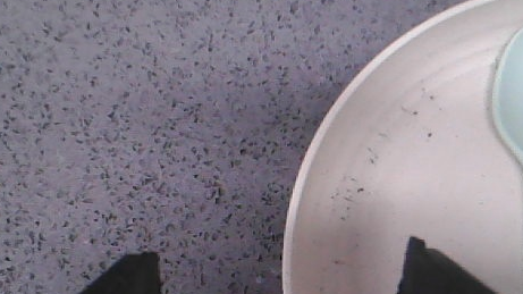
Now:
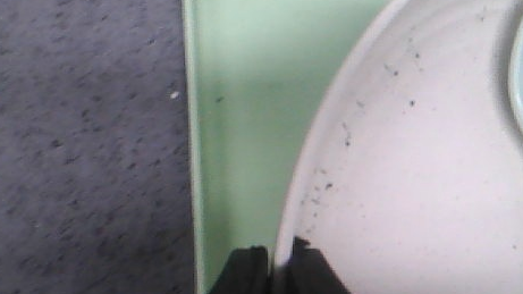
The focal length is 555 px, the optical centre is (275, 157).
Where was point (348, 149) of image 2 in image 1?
moved
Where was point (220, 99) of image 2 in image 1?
out of view
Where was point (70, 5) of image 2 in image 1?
out of view
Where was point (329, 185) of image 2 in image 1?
moved
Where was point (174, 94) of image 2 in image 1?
out of view
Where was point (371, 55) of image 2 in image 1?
moved
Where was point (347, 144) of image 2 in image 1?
moved
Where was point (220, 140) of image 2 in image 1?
out of view
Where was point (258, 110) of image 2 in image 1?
out of view
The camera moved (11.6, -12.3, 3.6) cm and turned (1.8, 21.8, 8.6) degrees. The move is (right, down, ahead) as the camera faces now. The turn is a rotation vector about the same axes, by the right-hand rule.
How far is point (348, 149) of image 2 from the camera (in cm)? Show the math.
Match in image 1: it moved, so can't triangulate
Depth by eye ≈ 15.2 cm
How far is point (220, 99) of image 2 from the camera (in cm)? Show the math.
Match in image 1: out of view, so can't triangulate
Depth by eye ≈ 24.9 cm
